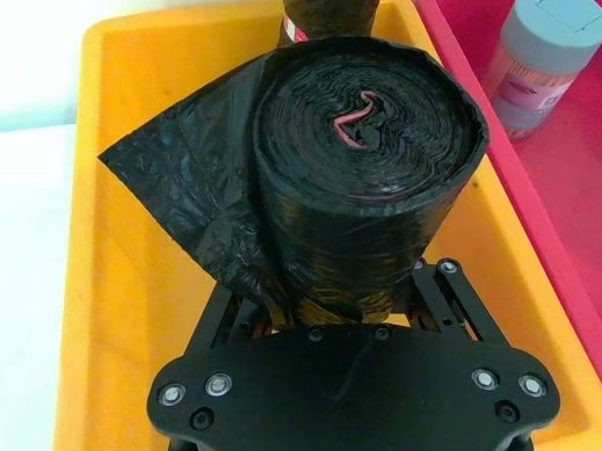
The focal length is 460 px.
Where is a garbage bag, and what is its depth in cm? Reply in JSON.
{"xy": [306, 175], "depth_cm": 9.8}
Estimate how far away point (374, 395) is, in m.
0.099
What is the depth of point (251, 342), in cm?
11.4
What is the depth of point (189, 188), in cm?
10.4
